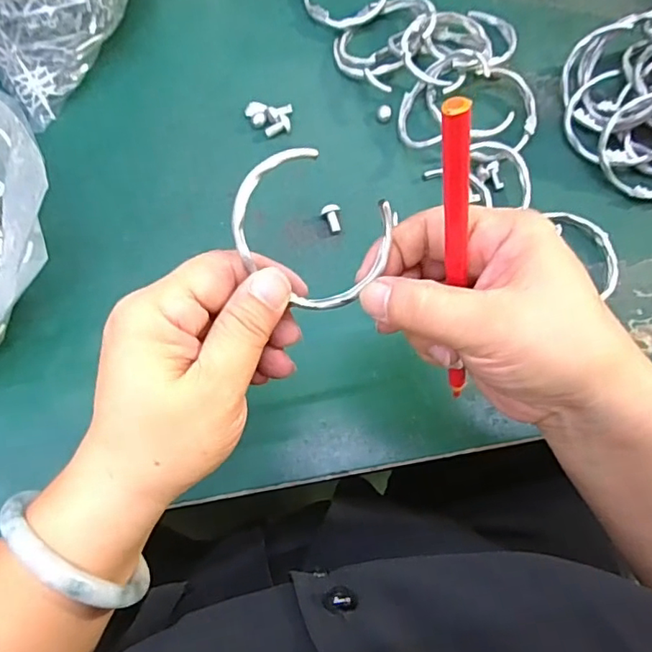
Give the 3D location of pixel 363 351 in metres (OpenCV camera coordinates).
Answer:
(0.022, 0.018, 0.344)

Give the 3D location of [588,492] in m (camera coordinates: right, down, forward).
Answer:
(0.121, 0.078, 0.257)

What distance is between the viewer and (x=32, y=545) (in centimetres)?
18.9

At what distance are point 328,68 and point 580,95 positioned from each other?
17.0 centimetres

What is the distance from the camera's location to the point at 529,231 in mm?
221

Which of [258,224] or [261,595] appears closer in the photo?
[261,595]

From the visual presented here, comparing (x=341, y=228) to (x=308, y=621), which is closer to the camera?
(x=308, y=621)

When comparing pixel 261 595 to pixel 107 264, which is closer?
pixel 261 595

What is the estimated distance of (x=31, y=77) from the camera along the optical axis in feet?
1.28

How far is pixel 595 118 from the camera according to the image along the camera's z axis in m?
0.39

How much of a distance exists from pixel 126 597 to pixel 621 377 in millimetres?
209

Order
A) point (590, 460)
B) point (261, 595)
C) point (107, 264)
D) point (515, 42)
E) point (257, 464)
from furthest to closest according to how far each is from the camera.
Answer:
point (515, 42)
point (107, 264)
point (257, 464)
point (590, 460)
point (261, 595)

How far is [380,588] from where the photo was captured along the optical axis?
203mm

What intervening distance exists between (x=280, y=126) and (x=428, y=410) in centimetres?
21.6

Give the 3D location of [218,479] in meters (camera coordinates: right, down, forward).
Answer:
(-0.064, 0.091, 0.312)

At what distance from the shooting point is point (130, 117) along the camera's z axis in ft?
1.32

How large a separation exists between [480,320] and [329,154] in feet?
0.73

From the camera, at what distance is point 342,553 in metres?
0.30

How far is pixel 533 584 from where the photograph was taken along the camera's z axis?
20.2cm

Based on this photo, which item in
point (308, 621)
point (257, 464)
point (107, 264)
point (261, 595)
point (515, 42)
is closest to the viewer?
point (308, 621)

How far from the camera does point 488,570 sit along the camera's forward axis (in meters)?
0.21

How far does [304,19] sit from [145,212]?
188mm

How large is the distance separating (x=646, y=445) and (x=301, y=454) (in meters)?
0.18
